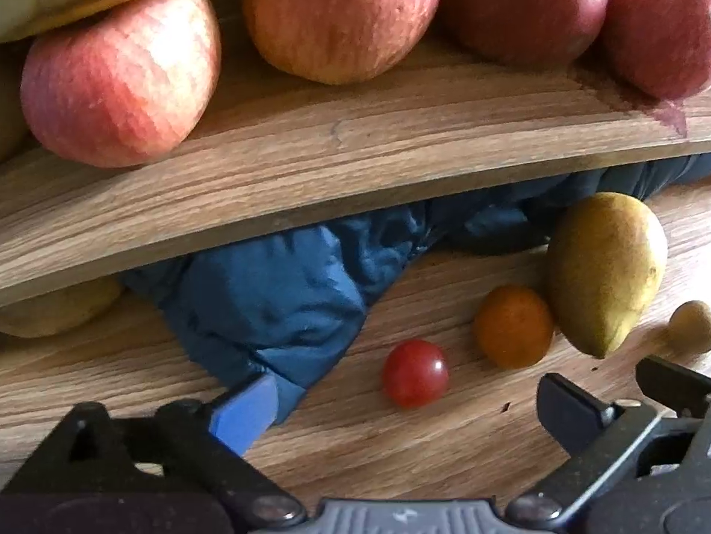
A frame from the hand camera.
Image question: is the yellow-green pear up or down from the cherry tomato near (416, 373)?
Up.
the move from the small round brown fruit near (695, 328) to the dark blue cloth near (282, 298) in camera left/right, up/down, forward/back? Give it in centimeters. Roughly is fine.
18 cm left, 2 cm up, 3 cm back.
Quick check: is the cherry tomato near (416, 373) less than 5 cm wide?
Yes.
